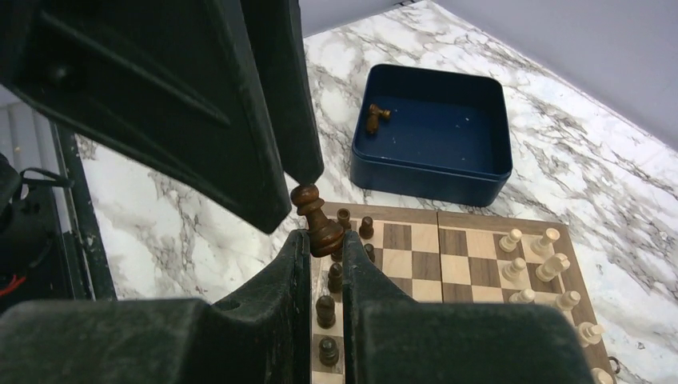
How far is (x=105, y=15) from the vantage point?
0.294ft

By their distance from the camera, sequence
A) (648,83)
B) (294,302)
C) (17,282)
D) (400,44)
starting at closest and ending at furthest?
1. (294,302)
2. (17,282)
3. (648,83)
4. (400,44)

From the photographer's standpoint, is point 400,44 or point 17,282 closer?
point 17,282

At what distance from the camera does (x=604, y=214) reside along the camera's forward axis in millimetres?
421

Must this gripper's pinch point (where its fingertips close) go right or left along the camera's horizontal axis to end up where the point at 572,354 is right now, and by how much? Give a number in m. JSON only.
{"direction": "right", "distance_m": 0.025}

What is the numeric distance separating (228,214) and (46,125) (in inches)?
12.95

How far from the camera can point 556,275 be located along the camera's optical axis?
345mm

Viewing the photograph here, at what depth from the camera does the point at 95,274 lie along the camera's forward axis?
372 millimetres

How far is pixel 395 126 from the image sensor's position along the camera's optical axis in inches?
19.83

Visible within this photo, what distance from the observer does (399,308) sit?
33 mm

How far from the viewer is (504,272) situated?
0.345m

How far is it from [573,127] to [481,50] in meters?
0.218

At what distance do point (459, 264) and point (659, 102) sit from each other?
419mm

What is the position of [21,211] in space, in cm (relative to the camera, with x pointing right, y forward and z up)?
(-34.8, 37.4, -1.9)

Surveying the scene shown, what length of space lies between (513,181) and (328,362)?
32.4 cm

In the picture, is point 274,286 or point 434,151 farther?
point 434,151

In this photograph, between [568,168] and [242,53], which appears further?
[568,168]

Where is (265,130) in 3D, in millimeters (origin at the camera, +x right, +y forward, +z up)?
(-22, 101, 19)

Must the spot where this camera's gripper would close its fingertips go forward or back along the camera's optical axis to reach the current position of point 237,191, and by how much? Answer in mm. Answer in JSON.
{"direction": "back", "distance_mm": 42}

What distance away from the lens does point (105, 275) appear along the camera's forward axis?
37.0cm

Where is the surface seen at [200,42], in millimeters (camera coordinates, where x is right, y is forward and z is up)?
(-37, 90, 40)

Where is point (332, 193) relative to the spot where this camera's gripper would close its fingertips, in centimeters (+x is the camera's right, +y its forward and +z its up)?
(-0.6, 28.5, 2.0)

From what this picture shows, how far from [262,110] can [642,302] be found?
445 mm

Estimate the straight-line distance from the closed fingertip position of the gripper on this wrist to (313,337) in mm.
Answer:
196

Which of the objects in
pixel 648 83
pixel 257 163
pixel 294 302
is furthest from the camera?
pixel 648 83

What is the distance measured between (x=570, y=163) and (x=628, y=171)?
0.251 feet

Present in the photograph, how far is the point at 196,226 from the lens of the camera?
40.6 cm
